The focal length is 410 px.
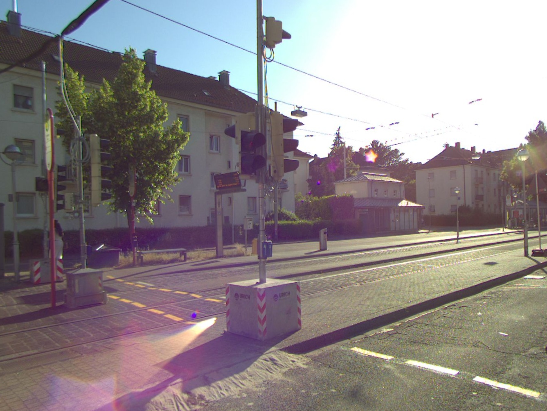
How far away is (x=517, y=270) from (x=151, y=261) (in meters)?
11.8

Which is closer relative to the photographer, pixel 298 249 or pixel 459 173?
pixel 298 249

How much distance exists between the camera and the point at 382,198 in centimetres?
4307

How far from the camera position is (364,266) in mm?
12966

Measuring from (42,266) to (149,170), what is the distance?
5350 millimetres

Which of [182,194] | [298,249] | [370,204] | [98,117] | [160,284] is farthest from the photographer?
[370,204]

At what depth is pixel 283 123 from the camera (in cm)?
543

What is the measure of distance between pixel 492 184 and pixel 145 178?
75289 millimetres

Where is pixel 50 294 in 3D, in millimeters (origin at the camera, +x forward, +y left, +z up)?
(9441, 5132, -1981)

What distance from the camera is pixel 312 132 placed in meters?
18.4

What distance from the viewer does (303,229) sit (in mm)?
32028

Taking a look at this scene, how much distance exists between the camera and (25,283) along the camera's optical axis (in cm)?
1105

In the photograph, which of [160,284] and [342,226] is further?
[342,226]

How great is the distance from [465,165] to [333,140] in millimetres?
23866

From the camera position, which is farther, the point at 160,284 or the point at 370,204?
the point at 370,204

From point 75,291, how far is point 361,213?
36064 millimetres

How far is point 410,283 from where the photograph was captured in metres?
8.49

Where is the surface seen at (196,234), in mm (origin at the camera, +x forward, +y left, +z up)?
(25970, 4860, -1759)

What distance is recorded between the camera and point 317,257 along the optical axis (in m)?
16.7

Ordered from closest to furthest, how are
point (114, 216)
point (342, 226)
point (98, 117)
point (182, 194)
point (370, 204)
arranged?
point (98, 117) → point (114, 216) → point (182, 194) → point (342, 226) → point (370, 204)

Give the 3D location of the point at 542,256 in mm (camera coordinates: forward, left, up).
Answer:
(12992, -8732, -1592)

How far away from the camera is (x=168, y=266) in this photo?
13.7m

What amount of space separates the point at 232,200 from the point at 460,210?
163 feet
